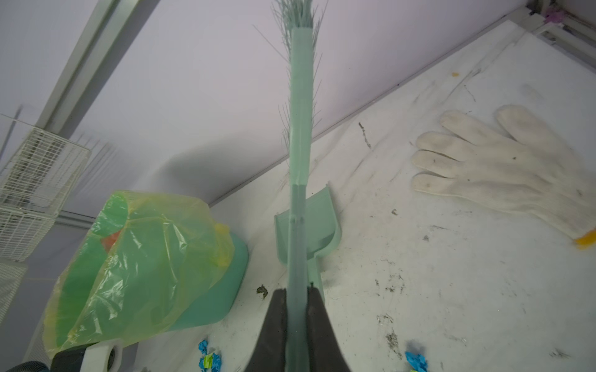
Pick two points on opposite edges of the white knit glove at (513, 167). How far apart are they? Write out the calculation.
Real size ~ 13.4 cm
Edge pixels: (499, 210), (532, 114)
Size in the image = sqrt((532 - 499)**2 + (210 - 114)**2) = 102 px
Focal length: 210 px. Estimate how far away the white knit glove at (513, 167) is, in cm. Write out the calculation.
Distance from the camera = focal length * real size / size in the image = 210 * 13.4 / 102 = 27.6 cm
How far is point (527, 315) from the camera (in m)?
0.226
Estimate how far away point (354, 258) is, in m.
0.354
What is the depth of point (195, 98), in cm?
41.6
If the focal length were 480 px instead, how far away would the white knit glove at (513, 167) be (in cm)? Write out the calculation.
Distance from the camera = focal length * real size / size in the image = 480 * 13.4 / 102 = 63.1 cm
